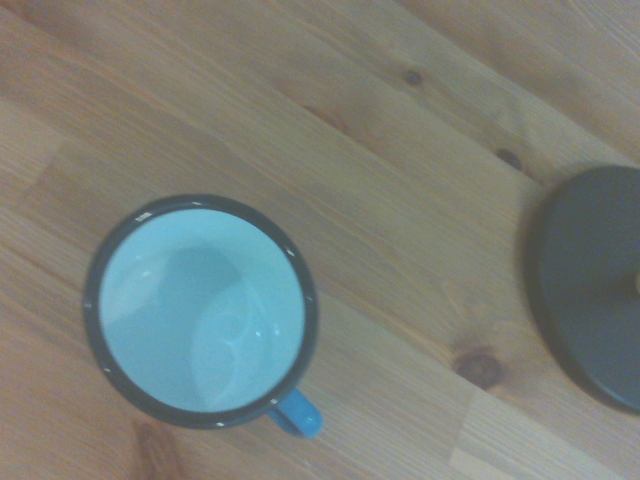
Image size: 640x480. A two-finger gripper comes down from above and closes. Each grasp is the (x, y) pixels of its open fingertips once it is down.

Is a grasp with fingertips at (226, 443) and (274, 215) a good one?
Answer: Yes

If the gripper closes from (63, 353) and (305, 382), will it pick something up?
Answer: Yes

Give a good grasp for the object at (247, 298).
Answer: [[244, 201], [248, 432]]

